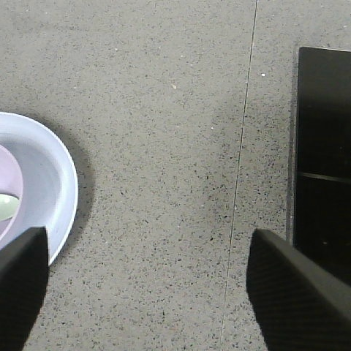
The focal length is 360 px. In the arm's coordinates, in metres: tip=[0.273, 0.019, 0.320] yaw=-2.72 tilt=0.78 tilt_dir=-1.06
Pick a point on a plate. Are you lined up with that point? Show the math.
Plate: at (56, 176)
Where the gripper would land if lowered vertically: (166, 299)
Error right in the picture ≈ -0.121 m
Error up in the picture ≈ 0.126 m
Picture right, in the arm's axes = (cos(yaw), sin(yaw)) = (cos(-2.72), sin(-2.72)) = (-0.912, -0.409)
Picture up, in the arm's axes = (-sin(yaw), cos(yaw)) = (0.409, -0.912)
Move = error right · picture right + error up · picture up = -0.121 · (-0.912, -0.409) + 0.126 · (0.409, -0.912) = (0.162, -0.065) m
New position = tip + move = (0.273, 0.019) + (0.162, -0.065) = (0.435, -0.046) m
Distance to move = √(0.162² + (-0.065)²) = 0.175 m
Lined up (within 0.02 m)? 0.175 ≥ 0.02, so no
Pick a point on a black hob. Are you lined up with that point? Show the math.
Black hob: at (337, 146)
Where the gripper would land if lowered vertically: (166, 299)
Error right in the picture ≈ 0.193 m
Error up in the picture ≈ 0.164 m
Picture right, in the arm's axes = (cos(yaw), sin(yaw)) = (cos(-2.72), sin(-2.72)) = (-0.912, -0.409)
Picture up, in the arm's axes = (-sin(yaw), cos(yaw)) = (0.409, -0.912)
Move = error right · picture right + error up · picture up = 0.193 · (-0.912, -0.409) + 0.164 · (0.409, -0.912) = (-0.109, -0.229) m
New position = tip + move = (0.273, 0.019) + (-0.109, -0.229) = (0.164, -0.210) m
Distance to move = √((-0.109)² + (-0.229)²) = 0.254 m
Lined up (within 0.02 m)? 0.254 ≥ 0.02, so no
